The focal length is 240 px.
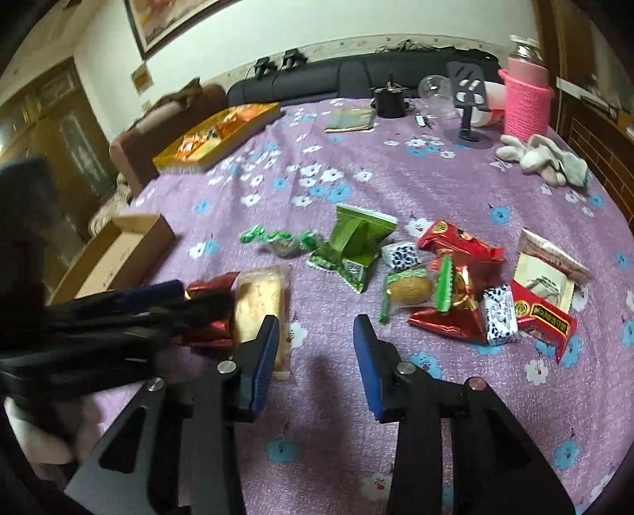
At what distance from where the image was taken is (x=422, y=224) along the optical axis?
191 millimetres

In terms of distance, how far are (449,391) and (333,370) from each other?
78 mm

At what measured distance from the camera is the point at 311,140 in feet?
1.167

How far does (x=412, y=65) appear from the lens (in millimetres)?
903

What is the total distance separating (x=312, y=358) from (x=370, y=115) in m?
0.426

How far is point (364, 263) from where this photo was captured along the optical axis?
0.540ft

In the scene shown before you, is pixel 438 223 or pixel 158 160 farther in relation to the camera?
pixel 158 160

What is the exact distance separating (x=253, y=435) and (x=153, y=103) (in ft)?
8.959

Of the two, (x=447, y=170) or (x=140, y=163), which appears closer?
(x=447, y=170)

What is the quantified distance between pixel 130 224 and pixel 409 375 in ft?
1.314

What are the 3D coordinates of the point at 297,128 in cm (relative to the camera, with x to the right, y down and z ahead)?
(-3.4, -25.2, 41.5)

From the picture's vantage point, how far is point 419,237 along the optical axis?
18.4cm

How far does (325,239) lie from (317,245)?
0.045ft

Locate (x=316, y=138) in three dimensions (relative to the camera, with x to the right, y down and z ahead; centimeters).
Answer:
(0.1, -19.7, 35.8)

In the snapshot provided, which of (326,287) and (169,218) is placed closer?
(326,287)

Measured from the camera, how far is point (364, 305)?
0.515 feet

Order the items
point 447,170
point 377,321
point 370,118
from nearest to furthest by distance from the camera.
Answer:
point 377,321 → point 447,170 → point 370,118

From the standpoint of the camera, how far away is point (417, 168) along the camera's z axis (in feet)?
0.805

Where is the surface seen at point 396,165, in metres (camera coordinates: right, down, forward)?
(0.096, -0.112, 0.259)

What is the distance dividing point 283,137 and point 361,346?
0.403 meters

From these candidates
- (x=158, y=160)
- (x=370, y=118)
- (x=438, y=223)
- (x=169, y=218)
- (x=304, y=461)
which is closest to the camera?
(x=304, y=461)

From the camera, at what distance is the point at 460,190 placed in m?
0.207

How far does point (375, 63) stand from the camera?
0.968m
